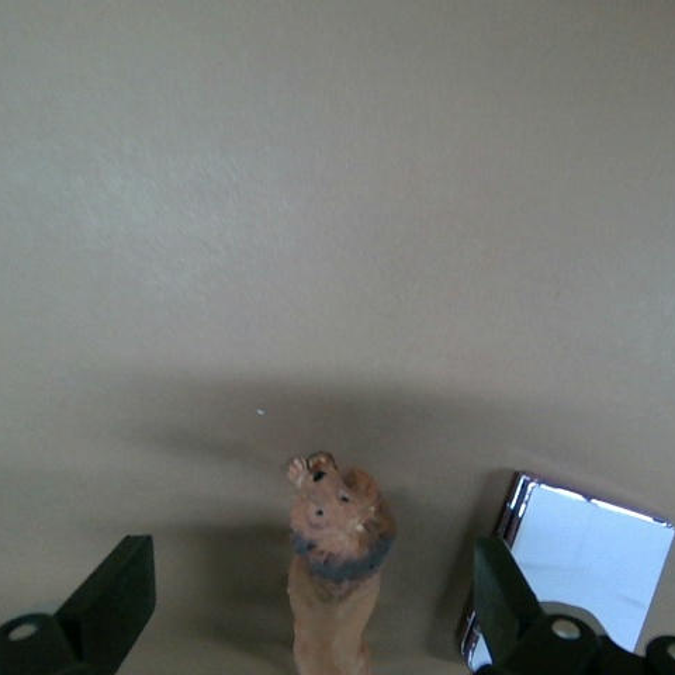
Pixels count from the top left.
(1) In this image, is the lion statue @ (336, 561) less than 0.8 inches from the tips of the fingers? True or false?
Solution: true
